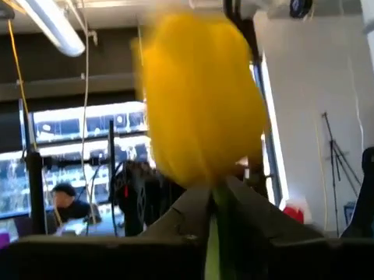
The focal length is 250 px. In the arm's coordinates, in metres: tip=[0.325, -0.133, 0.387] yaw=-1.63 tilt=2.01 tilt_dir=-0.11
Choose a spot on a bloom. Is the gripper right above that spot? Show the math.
Bloom: at (201, 101)
Where the gripper would land: (219, 186)
Gap right in the image ≈ -0.004 m
Gap up in the image ≈ -0.007 m (measured parallel to the ground, though from here the point appears above the landing spot)
Image right, in the arm's axes = (cos(yaw), sin(yaw)) = (cos(-1.63), sin(-1.63)) = (-0.059, -0.998)
Image up, in the arm's axes = (-sin(yaw), cos(yaw)) = (0.998, -0.059)
Move = gap right × image right + gap up × image up = -0.004 × (-0.059, -0.998) + (-0.007) × (0.998, -0.059) = (-0.007, 0.004) m
Goal = tip + move = (0.325, -0.133) + (-0.007, 0.004) = (0.318, -0.129) m
Length of the move = √((-0.007)² + 0.004²) = 0.008 m
Lined up (within 0.02 m)? 0.008 < 0.02, so yes
